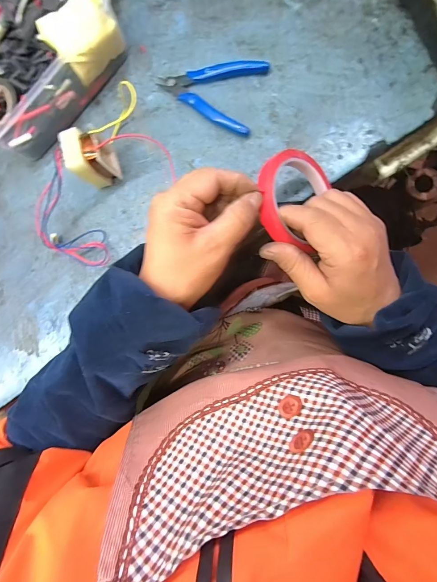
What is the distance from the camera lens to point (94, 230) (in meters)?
0.37

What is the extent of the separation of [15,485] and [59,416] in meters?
0.06

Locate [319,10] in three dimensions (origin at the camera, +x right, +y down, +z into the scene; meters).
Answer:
(0.110, -0.306, 0.336)

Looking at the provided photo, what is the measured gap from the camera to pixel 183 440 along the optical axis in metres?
0.22

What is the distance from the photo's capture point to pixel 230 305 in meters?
0.47

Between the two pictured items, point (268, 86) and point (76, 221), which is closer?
point (268, 86)

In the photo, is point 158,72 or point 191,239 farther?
point 158,72

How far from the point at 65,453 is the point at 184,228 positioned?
0.757 ft

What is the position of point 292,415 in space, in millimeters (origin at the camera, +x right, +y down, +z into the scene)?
(49, 83, 204)

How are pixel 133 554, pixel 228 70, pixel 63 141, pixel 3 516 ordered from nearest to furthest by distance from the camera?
1. pixel 133 554
2. pixel 3 516
3. pixel 63 141
4. pixel 228 70

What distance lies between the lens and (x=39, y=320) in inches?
14.95

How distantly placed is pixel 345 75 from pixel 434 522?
39.2cm

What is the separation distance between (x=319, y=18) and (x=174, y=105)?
0.18 m

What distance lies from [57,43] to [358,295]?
16.04 inches

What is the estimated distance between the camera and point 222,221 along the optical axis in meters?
0.25

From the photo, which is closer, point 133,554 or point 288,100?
point 133,554

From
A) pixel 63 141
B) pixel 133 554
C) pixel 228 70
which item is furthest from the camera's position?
pixel 228 70

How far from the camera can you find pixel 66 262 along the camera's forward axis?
37.7 centimetres

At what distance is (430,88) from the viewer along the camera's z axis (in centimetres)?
31.6

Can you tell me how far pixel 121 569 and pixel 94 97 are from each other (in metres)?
0.45

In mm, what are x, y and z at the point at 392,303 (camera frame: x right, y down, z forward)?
(152, 11, 268)

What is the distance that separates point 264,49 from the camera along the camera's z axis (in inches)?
13.54

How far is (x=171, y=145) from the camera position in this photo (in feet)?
1.18
